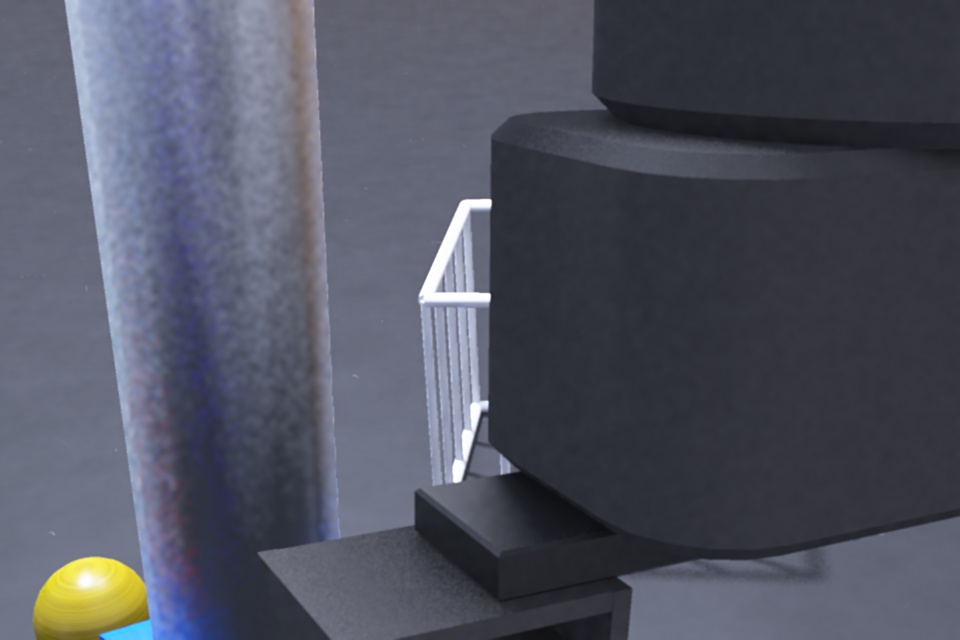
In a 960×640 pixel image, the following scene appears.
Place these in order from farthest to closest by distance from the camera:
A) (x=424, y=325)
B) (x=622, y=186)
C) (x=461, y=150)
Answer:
(x=461, y=150) → (x=424, y=325) → (x=622, y=186)

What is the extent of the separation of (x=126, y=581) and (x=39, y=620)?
0.051 meters

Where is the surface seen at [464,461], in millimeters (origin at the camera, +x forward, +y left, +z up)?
(1002, 11, -103)

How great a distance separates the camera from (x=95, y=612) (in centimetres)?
76.7

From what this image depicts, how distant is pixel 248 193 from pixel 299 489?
0.332 feet

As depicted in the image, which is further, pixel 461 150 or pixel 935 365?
pixel 461 150

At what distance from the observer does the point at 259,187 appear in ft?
1.197

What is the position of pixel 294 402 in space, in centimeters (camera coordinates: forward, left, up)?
(40.3, 5.4, -2.4)

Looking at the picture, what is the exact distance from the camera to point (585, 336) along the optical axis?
15.1 cm

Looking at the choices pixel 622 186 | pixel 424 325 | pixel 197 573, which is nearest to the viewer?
pixel 622 186

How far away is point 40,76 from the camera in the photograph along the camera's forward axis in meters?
2.393

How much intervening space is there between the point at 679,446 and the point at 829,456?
1.6cm

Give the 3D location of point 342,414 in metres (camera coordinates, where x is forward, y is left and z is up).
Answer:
(1.103, 0.110, -0.076)

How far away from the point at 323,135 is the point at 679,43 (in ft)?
5.929

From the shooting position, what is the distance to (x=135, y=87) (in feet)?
1.137

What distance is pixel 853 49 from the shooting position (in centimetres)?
13.9

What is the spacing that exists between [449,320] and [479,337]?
0.278 metres

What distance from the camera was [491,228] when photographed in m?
0.170

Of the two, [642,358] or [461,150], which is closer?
[642,358]

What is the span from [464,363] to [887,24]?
88.8 centimetres

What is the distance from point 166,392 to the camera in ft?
1.282

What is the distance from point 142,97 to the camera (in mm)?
348
